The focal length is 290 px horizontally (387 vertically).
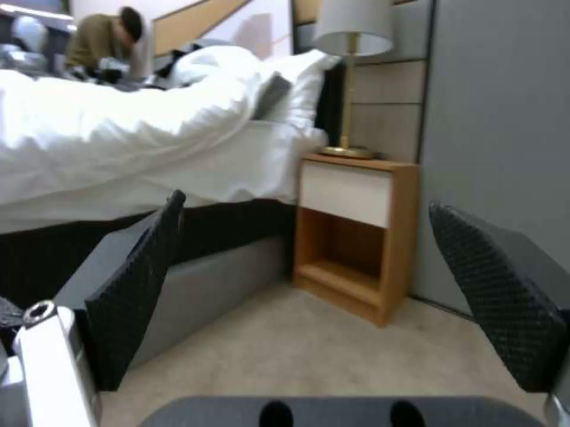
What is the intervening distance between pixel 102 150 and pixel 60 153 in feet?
0.237

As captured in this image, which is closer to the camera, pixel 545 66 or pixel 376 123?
pixel 545 66

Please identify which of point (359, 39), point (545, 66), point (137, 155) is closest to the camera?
point (137, 155)

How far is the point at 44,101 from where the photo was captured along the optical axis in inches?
21.05

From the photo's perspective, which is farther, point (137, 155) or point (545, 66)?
point (545, 66)

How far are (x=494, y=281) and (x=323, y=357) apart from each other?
2.604 feet

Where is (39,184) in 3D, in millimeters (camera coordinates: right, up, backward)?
(-453, 40, -533)

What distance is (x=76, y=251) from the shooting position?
2.116 feet

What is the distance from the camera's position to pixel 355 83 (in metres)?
1.281

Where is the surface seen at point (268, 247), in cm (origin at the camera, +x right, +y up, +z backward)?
(-6.3, -10.3, -117.3)

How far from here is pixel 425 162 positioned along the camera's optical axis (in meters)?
1.137

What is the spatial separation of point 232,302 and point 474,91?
1.030 metres

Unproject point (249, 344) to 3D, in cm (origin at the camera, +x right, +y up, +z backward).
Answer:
(-10.2, -29.4, -85.9)

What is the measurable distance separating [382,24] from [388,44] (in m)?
0.080

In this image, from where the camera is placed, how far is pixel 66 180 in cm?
56.3

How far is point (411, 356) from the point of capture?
85.7 cm

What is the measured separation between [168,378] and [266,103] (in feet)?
2.617

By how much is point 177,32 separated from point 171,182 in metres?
1.640

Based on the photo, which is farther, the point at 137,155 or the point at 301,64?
the point at 301,64

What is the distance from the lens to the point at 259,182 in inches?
39.38

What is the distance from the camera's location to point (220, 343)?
85.5cm

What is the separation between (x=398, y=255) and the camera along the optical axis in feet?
3.410

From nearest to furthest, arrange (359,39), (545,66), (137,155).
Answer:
(137,155) < (545,66) < (359,39)
